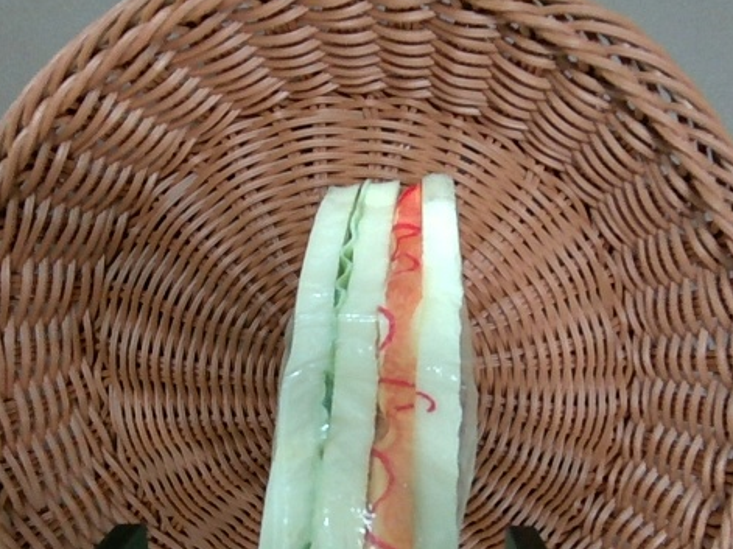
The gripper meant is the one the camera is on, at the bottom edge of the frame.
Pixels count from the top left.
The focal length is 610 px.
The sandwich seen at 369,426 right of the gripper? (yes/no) Yes
